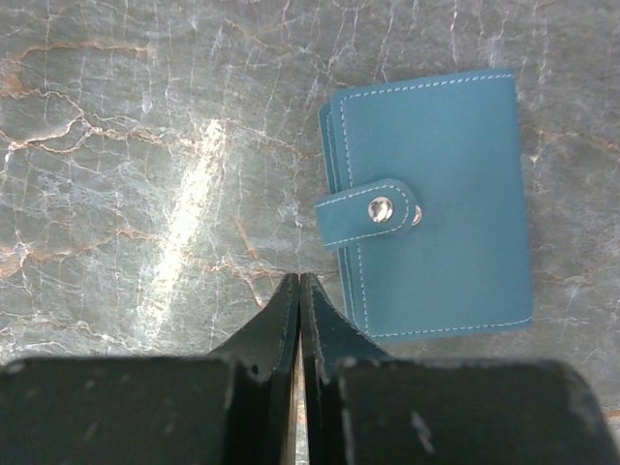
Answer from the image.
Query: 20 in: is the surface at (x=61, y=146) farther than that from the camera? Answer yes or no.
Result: No.
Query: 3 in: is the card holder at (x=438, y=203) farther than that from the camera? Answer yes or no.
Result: Yes.
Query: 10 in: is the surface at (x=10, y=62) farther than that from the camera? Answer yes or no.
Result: No.
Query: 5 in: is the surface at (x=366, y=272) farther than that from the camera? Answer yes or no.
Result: Yes.
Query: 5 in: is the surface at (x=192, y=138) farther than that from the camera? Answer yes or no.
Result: Yes.
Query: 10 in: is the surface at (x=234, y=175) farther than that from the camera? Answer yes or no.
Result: No.
